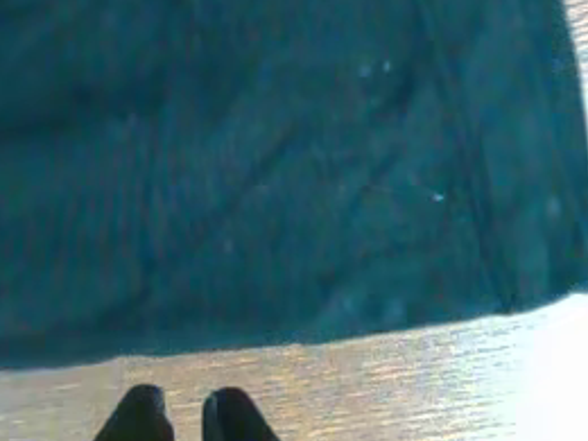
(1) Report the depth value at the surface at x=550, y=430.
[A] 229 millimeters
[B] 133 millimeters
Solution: A
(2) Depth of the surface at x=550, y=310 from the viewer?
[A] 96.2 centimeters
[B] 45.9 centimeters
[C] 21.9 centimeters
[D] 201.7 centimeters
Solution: C
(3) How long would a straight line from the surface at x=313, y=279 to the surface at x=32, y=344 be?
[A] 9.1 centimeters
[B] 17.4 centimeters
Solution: A
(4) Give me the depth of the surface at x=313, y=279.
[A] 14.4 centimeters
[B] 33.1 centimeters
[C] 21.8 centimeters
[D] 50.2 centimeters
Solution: C
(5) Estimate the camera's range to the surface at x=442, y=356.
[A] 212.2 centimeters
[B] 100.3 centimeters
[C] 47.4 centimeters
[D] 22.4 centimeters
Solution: D
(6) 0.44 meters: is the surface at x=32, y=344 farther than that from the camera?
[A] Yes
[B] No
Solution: B
